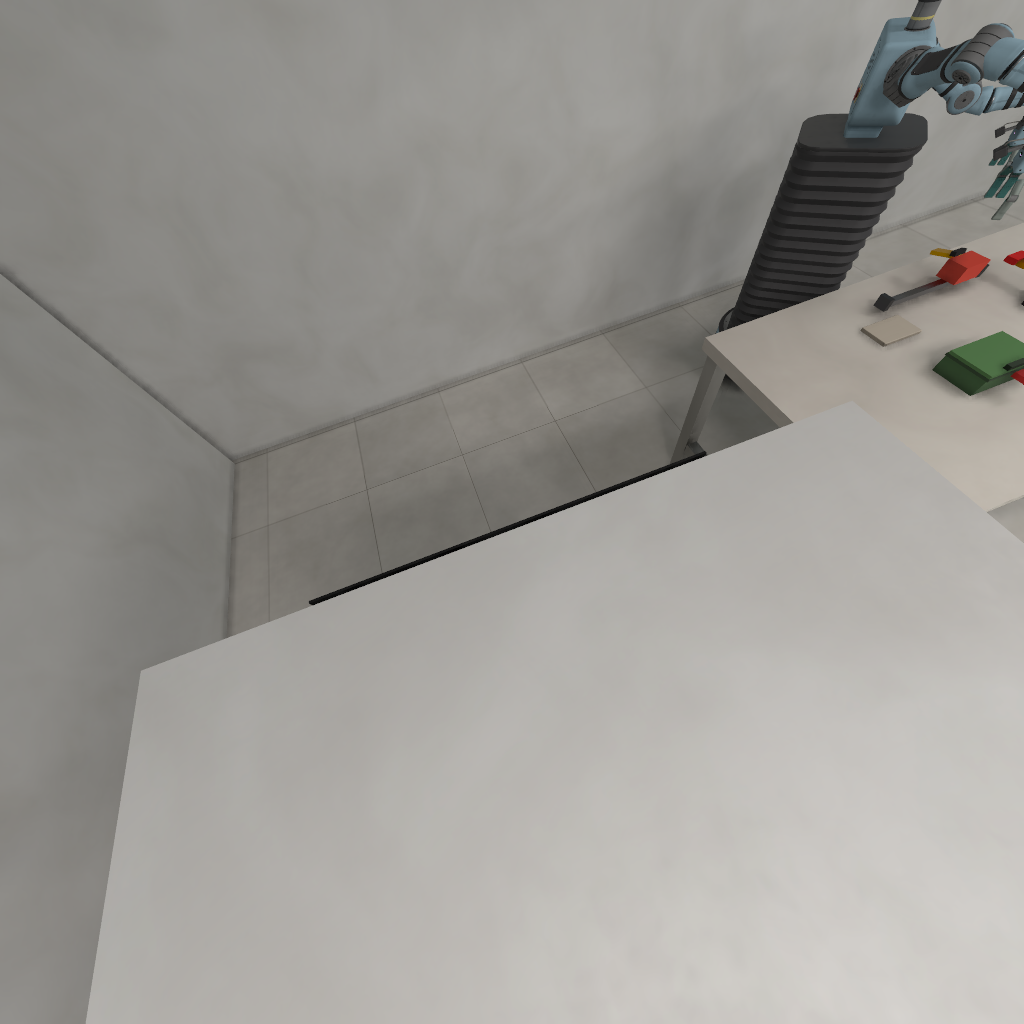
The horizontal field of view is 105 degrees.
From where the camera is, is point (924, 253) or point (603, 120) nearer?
point (603, 120)

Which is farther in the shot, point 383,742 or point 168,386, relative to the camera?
point 168,386

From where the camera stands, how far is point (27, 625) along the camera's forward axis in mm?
1197

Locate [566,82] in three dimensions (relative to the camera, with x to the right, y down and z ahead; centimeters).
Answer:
(23.0, -181.3, 164.6)

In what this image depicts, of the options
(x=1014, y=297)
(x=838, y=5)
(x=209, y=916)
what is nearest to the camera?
(x=209, y=916)

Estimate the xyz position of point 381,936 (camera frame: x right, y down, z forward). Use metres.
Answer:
(-0.112, 0.363, 0.334)

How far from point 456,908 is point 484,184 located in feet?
7.899

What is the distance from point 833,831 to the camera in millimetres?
328

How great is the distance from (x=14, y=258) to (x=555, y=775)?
260.5 centimetres

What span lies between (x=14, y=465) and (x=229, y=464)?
3.930ft

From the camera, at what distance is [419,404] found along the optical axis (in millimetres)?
2605

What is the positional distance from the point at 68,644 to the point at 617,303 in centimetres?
312.4

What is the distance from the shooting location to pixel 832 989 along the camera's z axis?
11.27 inches

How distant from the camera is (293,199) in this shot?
1.654m

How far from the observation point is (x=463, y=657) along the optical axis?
1.444 ft

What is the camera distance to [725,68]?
1788 mm

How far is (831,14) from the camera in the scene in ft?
5.772

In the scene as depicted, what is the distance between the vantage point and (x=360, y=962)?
0.327 metres

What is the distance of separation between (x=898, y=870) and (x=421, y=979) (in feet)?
1.293

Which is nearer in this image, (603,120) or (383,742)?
(383,742)

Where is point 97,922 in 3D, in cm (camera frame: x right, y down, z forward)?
(-117.4, 116.2, 110.5)

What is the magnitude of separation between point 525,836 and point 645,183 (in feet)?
9.017

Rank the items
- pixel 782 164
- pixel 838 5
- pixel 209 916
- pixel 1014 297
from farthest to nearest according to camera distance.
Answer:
1. pixel 782 164
2. pixel 838 5
3. pixel 1014 297
4. pixel 209 916
